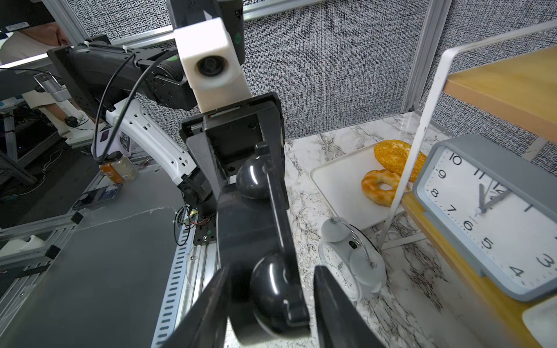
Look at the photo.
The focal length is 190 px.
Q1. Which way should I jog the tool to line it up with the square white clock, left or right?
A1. Right.

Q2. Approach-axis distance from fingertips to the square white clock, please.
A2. ~11.3 centimetres.

